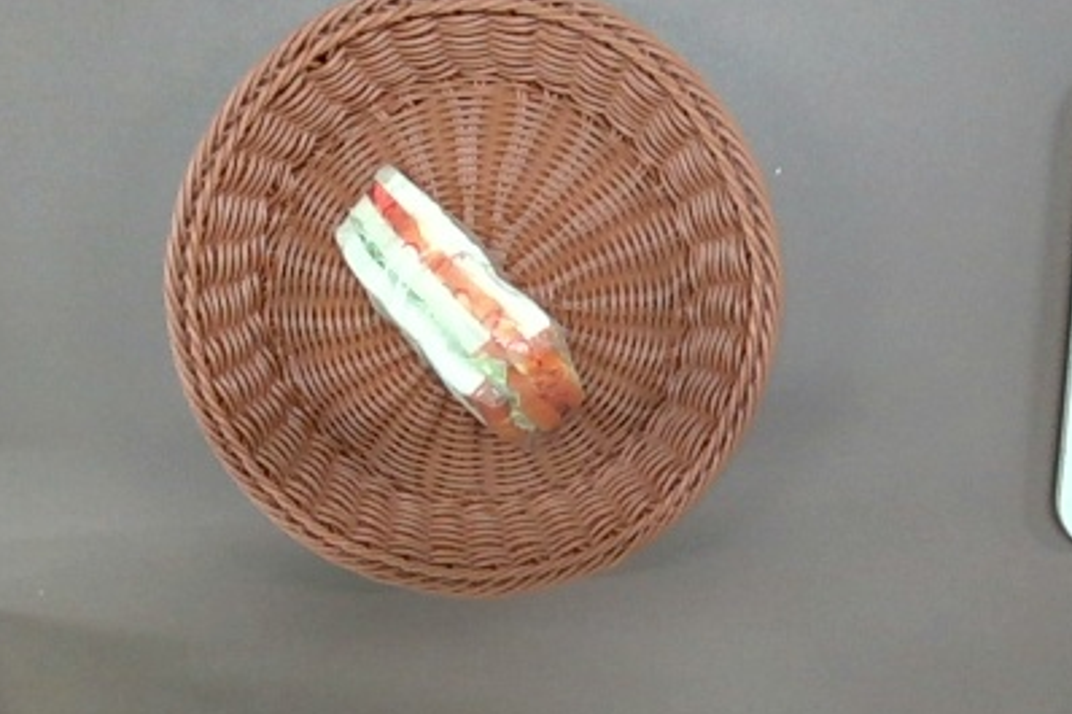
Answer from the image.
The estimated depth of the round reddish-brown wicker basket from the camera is 20.4 inches.
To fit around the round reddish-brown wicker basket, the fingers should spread 11.3 inches.
